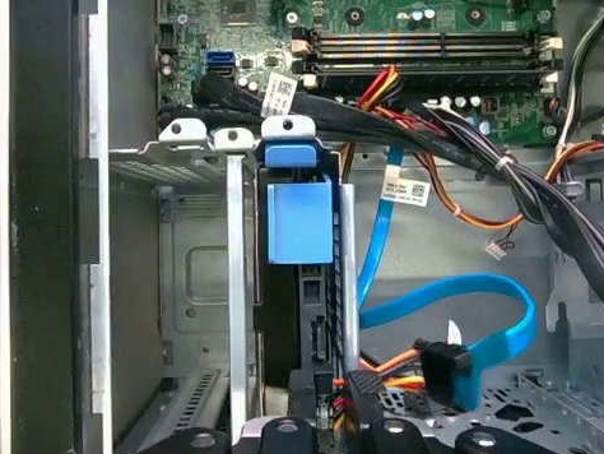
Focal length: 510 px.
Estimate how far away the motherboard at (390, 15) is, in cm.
31.5
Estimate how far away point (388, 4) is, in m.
0.31
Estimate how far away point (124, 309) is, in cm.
23.0
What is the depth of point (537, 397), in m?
0.29
